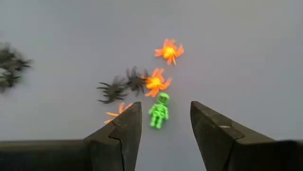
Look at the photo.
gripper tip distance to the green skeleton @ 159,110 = 4.2cm
